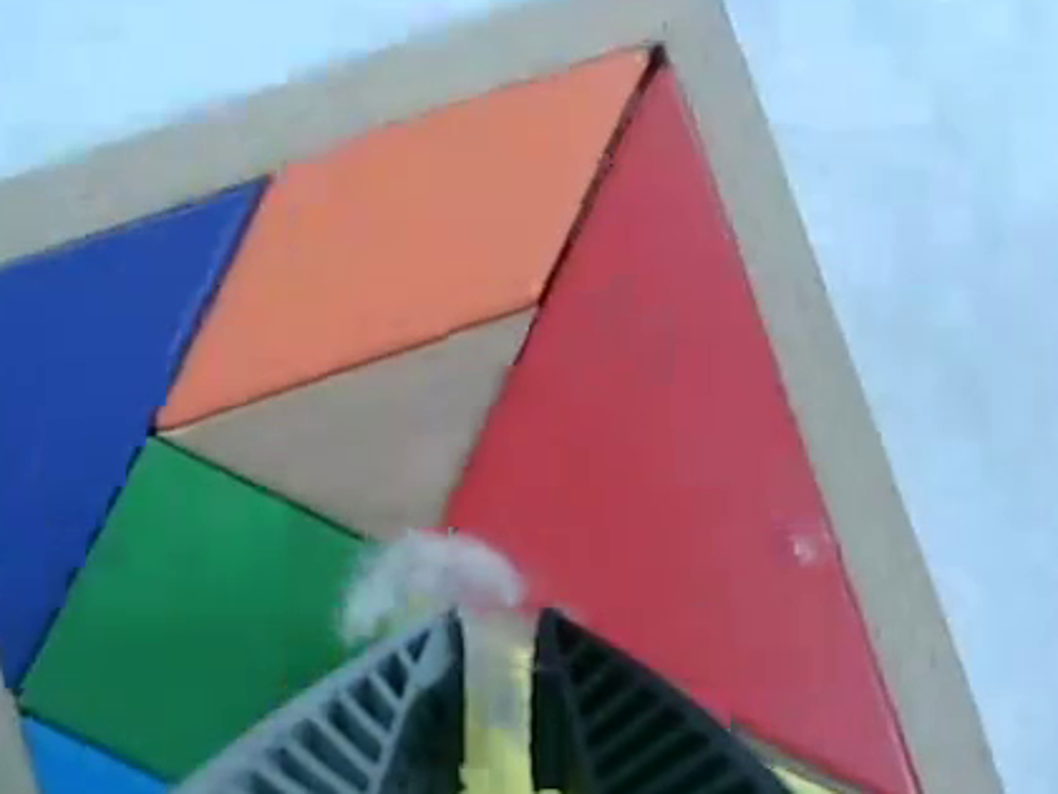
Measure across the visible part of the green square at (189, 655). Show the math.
True size ≈ 3.4 cm
Edges: (134, 765), (272, 496)
Size in the image = √((272 − 134)² + (765 − 496)²) = 302 px
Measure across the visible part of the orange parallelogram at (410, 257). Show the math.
True size ≈ 2.4 cm
Edges: (368, 132), (439, 340)
Size in the image = √((439 − 368)² + (340 − 132)²) = 220 px
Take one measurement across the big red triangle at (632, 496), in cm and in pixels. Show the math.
True size ≈ 3.7 cm
Edges: (496, 544), (801, 439)
Size in the image = √((801 − 496)² + (544 − 439)²) = 323 px
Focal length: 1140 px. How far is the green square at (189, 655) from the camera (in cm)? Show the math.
Distance from the camera = focal length × true size ÷ size in the image = 1140 × 3.4 ÷ 302 = 12.8 cm
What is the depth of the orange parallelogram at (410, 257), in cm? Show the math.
Distance from the camera = focal length × true size ÷ size in the image = 1140 × 2.4 ÷ 220 = 12.4 cm
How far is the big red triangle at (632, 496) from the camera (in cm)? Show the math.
Distance from the camera = focal length × true size ÷ size in the image = 1140 × 3.7 ÷ 323 = 13.1 cm
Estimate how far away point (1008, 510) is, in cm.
13.9
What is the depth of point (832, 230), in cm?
13.7
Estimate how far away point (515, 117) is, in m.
0.129
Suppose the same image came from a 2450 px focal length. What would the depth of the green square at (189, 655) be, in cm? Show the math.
Distance from the camera = focal length × true size ÷ size in the image = 2450 × 3.4 ÷ 302 = 27.6 cm
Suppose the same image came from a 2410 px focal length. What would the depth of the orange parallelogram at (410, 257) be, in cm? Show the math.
Distance from the camera = focal length × true size ÷ size in the image = 2410 × 2.4 ÷ 220 = 26.3 cm
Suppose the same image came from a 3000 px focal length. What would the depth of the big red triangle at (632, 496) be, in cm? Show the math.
Distance from the camera = focal length × true size ÷ size in the image = 3000 × 3.7 ÷ 323 = 34.4 cm
